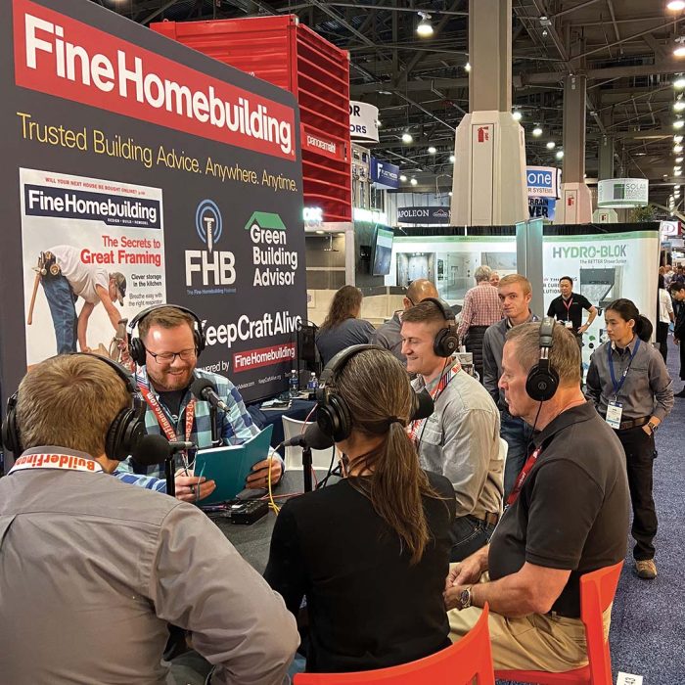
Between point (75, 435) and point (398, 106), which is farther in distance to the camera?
point (398, 106)

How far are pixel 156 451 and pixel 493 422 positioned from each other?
1330mm

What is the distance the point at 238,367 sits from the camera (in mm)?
3877

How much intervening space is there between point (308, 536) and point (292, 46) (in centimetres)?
408

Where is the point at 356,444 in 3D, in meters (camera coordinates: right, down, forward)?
(0.03, 0.22, 1.55)

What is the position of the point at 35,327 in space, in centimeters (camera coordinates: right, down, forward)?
(-110, -5, 254)

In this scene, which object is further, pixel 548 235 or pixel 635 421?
pixel 548 235

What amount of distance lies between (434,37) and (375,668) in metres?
13.9

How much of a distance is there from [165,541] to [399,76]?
15.1 metres

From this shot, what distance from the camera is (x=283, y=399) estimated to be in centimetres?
433

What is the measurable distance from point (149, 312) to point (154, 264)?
0.62m

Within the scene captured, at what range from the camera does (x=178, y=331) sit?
102 inches

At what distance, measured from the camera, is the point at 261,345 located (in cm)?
411

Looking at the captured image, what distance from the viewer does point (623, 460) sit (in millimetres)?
1927

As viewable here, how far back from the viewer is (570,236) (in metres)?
8.46

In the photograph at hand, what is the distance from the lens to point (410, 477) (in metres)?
1.49

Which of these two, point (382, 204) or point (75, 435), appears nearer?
point (75, 435)

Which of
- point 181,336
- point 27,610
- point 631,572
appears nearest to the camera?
point 27,610

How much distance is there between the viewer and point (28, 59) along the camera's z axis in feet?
8.18

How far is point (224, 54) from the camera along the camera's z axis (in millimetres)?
4660

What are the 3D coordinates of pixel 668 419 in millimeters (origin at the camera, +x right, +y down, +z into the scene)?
(3595, 846, 7805)

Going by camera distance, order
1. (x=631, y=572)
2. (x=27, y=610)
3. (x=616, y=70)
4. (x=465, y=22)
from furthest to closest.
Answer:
(x=616, y=70) → (x=465, y=22) → (x=631, y=572) → (x=27, y=610)

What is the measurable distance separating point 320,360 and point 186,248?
5.49ft
